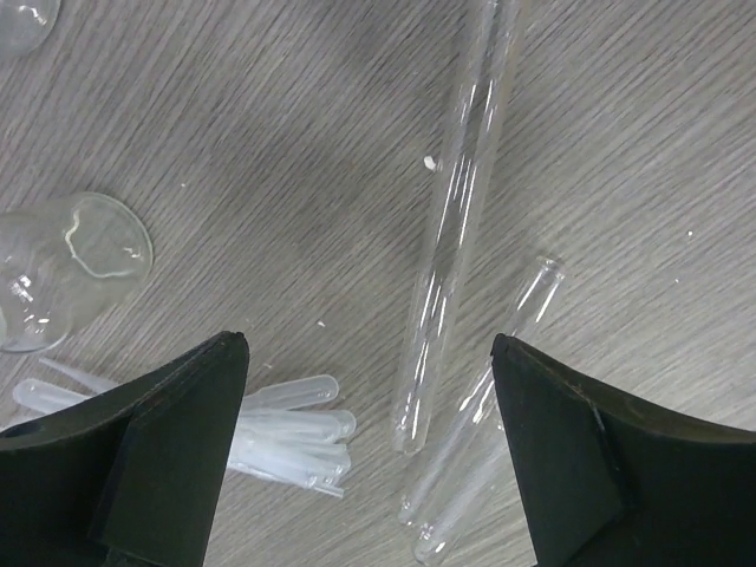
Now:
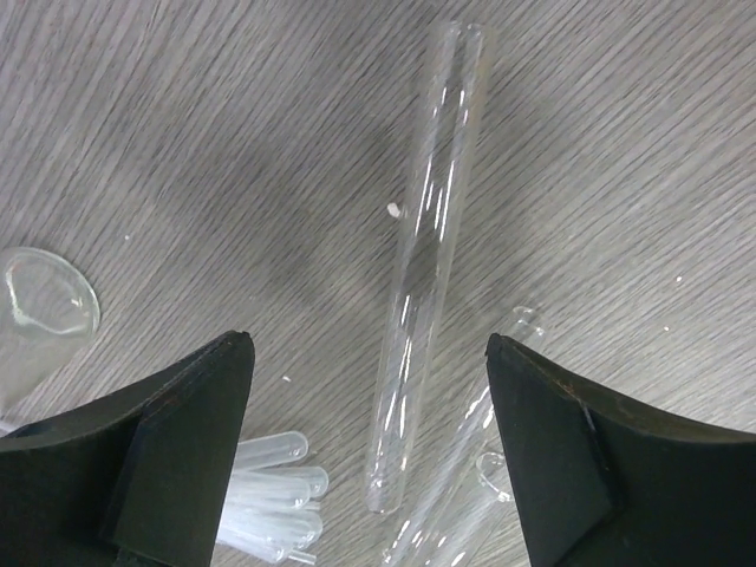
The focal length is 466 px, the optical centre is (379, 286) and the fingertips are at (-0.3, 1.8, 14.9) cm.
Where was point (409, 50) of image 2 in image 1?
[451, 13]
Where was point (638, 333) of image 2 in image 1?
[651, 285]
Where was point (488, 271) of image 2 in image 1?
[514, 221]
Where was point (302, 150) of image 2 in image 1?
[349, 105]
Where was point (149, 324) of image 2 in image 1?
[197, 269]
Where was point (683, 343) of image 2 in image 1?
[692, 295]
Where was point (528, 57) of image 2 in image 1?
[558, 21]
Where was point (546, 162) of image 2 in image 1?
[570, 120]
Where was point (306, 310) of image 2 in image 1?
[344, 257]
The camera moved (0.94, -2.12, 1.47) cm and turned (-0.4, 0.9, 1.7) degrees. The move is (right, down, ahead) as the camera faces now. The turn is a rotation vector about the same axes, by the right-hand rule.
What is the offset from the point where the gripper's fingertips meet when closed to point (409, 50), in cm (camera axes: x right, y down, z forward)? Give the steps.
Match in image 1: (451, 13)
Lens distortion: small
With the camera's turn undone = (451, 13) rotated by (0.4, -0.9, -1.7) degrees = (436, 7)
Disparity in y = 7 - 50 = -43 px
Pixels from centre = 7 - 286 = -279 px
Depth = (focal length * move down - pixels from centre * move ahead) / disparity = (466 * (-2.12) - (-279) * 1.47) / (-43) = (-987.92 - (-410.13)) / (-43) = -577.79 / (-43) = 13.4 cm
Right of the camera = (x - centre x) * depth / focal length = (409 - 379) * 13.4 / 466 = 0.9 cm
Down from the camera = (y - centre y) * depth / focal length = (50 - 286) * 13.4 / 466 = -6.8 cm
Offset = (right, down, depth) - fingertips = (0.9, -6.8, 13.4) - (-0.3, 1.8, 14.9) = (1.2, -8.6, -1.5) cm
If I closed now, would that point be between the fingertips? no
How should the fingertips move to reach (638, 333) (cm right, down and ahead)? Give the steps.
Match in image 1: (651, 285)
Lens distortion: small
With the camera's turn undone = (651, 285) rotated by (0.4, -0.9, -1.7) degrees = (641, 274)
Disparity in y = 274 - 333 = -59 px
Pixels from centre = 274 - 286 = -12 px
Depth = (focal length * move down - pixels from centre * move ahead) / disparity = (466 * (-2.12) - (-12) * 1.47) / (-59) = (-987.92 - (-17.64)) / (-59) = -970.28 / (-59) = 16.4 cm
Right of the camera = (x - centre x) * depth / focal length = (638 - 379) * 16.4 / 466 = 9.1 cm
Down from the camera = (y - centre y) * depth / focal length = (333 - 286) * 16.4 / 466 = 1.7 cm
Offset = (right, down, depth) - fingertips = (9.1, 1.7, 16.4) - (-0.3, 1.8, 14.9) = (9.4, -0.1, 1.5) cm
If I closed now, would that point be between the fingertips? no
